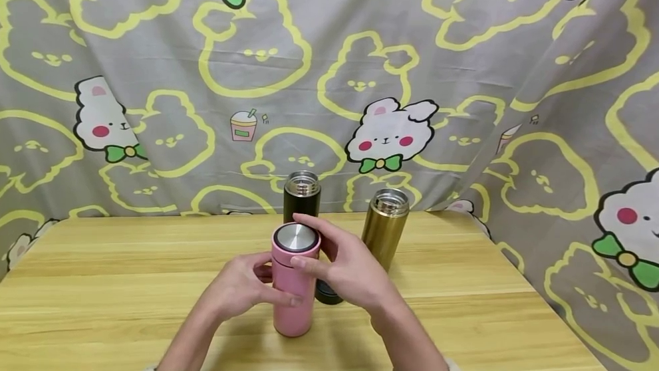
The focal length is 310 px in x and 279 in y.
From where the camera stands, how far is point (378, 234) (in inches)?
21.18

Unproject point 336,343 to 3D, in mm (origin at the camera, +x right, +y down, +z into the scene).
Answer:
(11, 275, 492)

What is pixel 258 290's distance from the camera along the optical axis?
389 millimetres

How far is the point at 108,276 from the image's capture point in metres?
0.53

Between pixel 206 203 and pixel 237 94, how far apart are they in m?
0.30

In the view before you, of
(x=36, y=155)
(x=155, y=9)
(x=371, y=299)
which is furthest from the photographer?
(x=36, y=155)

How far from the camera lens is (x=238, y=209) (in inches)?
29.19

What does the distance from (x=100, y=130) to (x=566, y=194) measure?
850 millimetres

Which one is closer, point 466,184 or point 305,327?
point 305,327

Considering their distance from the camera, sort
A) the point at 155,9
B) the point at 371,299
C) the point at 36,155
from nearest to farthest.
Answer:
the point at 371,299 → the point at 155,9 → the point at 36,155

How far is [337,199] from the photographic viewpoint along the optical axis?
764mm

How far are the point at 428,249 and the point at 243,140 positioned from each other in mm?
476

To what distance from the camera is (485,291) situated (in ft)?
2.00

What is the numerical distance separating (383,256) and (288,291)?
0.21 meters

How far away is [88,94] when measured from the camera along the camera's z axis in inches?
20.45

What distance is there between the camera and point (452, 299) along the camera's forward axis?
58.7cm

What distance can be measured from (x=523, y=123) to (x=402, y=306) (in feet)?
1.53

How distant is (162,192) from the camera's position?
0.67m

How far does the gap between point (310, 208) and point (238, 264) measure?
0.566ft

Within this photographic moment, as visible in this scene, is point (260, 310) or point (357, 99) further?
point (357, 99)

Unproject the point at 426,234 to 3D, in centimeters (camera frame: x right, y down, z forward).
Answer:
(22.0, 12.4, 74.1)

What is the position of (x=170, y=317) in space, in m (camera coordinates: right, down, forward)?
(-0.261, 0.241, 0.483)

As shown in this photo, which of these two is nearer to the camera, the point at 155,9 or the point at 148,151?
the point at 155,9
